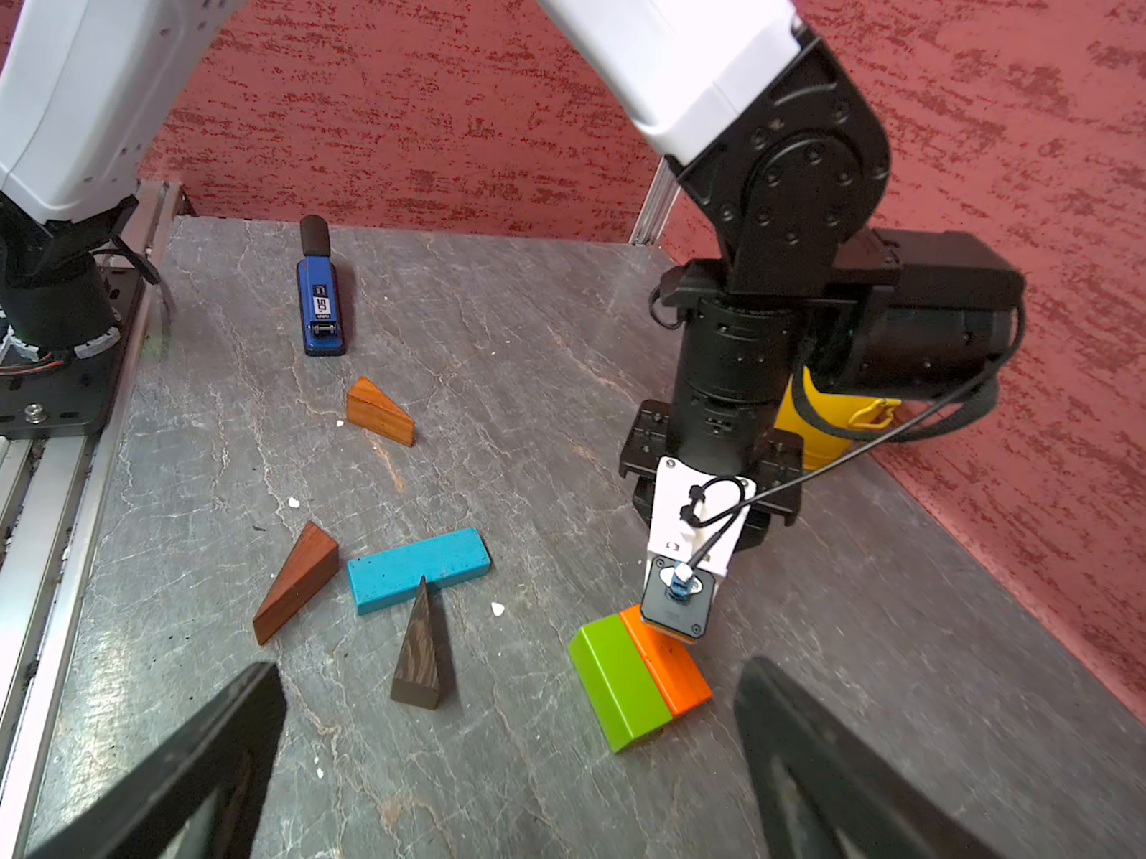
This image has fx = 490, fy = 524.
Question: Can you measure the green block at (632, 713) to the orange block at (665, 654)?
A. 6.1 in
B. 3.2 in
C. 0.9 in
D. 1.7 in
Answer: D

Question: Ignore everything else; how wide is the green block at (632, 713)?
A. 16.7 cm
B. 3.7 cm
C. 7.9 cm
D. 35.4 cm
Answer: B

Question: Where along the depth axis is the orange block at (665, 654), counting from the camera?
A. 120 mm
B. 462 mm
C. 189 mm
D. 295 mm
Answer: D

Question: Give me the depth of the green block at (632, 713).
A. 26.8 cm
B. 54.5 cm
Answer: A

